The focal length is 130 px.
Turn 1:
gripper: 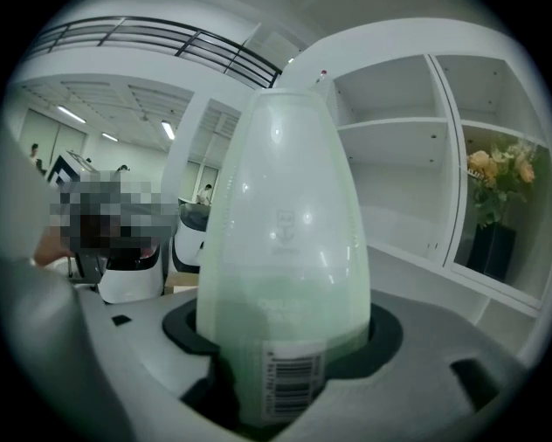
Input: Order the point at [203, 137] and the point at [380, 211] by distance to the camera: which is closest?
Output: That would be the point at [380, 211].
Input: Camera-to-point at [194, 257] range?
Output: 878 mm, roughly.
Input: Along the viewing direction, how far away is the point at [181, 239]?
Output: About 855 mm from the camera.
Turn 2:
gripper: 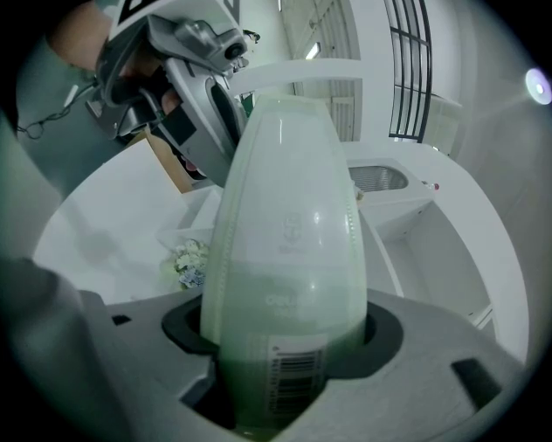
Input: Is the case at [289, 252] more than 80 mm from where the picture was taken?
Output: no
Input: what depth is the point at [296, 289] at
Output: Depth: 47 mm.
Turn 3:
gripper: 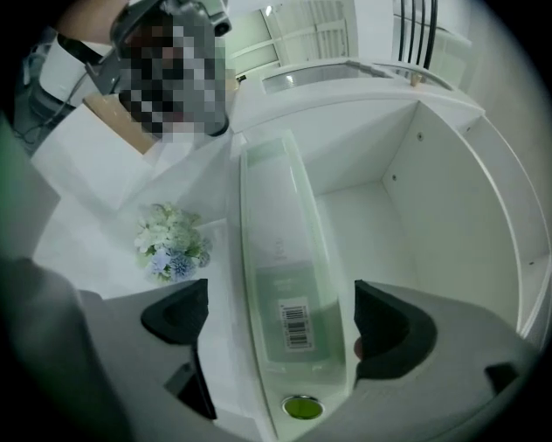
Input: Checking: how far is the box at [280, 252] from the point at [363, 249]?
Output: Roughly 287 mm in a straight line.
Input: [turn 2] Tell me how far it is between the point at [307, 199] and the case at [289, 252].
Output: Around 26 mm.
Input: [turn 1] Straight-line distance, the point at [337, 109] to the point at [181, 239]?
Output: That's roughly 1219 mm.
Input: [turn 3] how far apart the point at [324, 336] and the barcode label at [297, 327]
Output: About 18 mm, straight-line.
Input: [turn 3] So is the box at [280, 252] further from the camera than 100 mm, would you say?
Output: no
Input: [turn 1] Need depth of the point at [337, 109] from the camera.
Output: Estimated at 424 mm.
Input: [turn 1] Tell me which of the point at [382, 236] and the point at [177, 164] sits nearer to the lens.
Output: The point at [382, 236] is closer to the camera.
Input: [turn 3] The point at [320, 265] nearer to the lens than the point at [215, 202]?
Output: yes
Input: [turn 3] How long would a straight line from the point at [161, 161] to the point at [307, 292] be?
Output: I'd say 427 mm.
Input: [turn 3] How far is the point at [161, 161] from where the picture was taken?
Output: I'd estimate 266 mm.
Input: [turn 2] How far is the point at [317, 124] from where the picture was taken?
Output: Approximately 88 mm.
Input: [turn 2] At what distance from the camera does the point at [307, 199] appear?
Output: 61 mm from the camera.
